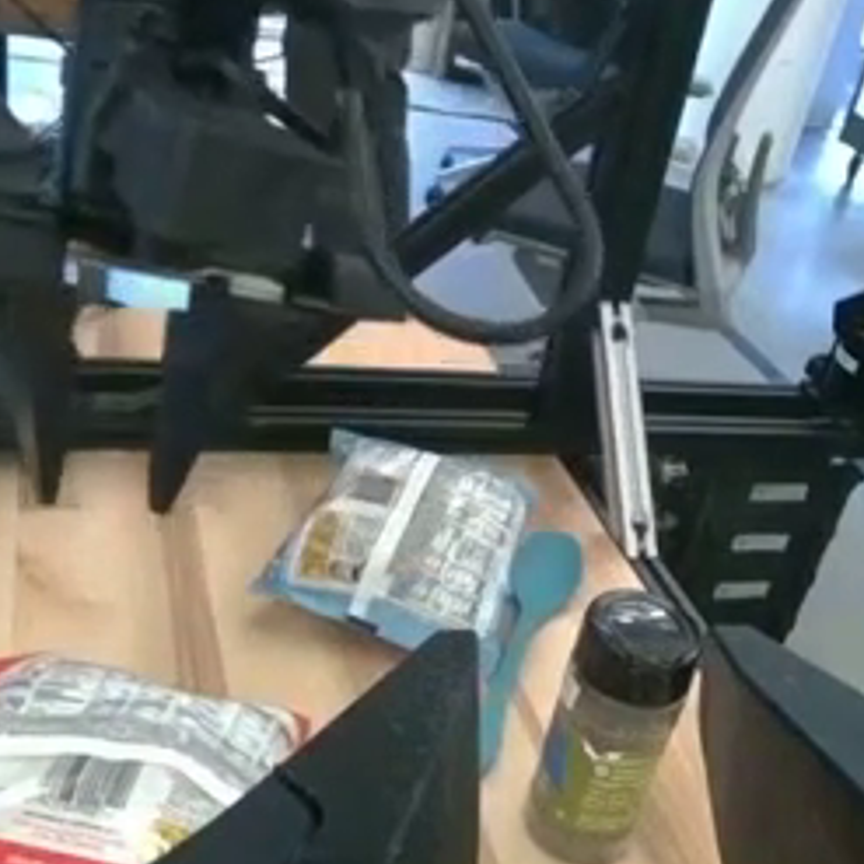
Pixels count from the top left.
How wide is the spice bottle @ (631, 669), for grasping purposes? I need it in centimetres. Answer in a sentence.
Measured across, the spice bottle @ (631, 669) comes to 4.3 cm.
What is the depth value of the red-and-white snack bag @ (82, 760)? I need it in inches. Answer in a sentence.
Measured from the camera, the red-and-white snack bag @ (82, 760) is 15.0 in away.
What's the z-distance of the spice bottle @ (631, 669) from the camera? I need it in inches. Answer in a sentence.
The spice bottle @ (631, 669) sits 15.7 in from the camera.
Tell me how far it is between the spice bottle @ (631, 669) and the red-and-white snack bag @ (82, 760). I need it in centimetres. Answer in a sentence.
The vector from the spice bottle @ (631, 669) to the red-and-white snack bag @ (82, 760) has a length of 19.0 cm.
